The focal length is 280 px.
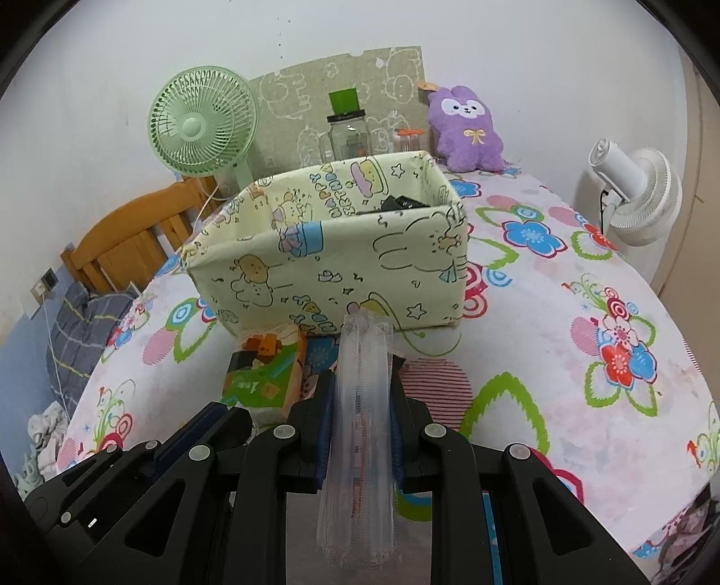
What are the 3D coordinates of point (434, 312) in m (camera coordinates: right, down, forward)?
(0.054, 0.003, 0.190)

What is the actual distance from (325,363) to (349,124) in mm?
427

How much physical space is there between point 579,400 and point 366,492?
158 millimetres

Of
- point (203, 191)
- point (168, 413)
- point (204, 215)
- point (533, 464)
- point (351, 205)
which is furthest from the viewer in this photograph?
point (204, 215)

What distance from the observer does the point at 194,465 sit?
0.06m

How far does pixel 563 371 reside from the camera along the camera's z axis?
0.500 ft

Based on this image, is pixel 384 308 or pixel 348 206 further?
pixel 348 206

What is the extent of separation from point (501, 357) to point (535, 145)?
2.186 ft

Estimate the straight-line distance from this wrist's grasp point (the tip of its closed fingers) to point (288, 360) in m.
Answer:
0.07

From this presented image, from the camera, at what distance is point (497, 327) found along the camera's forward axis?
0.637 ft

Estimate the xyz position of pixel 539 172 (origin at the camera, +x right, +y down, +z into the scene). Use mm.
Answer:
(488, -365, 561)

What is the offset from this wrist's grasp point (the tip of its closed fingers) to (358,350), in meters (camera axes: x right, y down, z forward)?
(-0.001, -0.019, -0.018)

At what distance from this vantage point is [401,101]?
48.8 centimetres

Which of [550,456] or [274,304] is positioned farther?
[274,304]

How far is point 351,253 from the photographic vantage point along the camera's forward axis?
16.2 cm

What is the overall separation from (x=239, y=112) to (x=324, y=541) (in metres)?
0.52

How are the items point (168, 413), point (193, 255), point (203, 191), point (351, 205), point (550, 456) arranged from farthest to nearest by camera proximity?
point (203, 191) > point (351, 205) > point (168, 413) > point (193, 255) > point (550, 456)

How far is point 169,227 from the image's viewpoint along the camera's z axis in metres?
0.67

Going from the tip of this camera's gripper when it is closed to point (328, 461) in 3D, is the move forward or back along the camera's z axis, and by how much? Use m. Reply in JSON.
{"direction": "back", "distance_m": 0.048}

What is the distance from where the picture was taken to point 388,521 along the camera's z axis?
0.07 m

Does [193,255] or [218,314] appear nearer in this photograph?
[193,255]

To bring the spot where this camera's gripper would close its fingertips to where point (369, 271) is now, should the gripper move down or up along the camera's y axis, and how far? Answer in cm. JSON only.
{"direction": "up", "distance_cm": 6.0}

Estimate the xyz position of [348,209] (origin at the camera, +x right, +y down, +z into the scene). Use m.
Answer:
(-0.010, -0.108, 0.288)

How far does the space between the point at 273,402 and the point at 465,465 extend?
0.13 metres

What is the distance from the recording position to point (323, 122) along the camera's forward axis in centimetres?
53.1

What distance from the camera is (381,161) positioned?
0.25 m

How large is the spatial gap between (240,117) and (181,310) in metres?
0.33
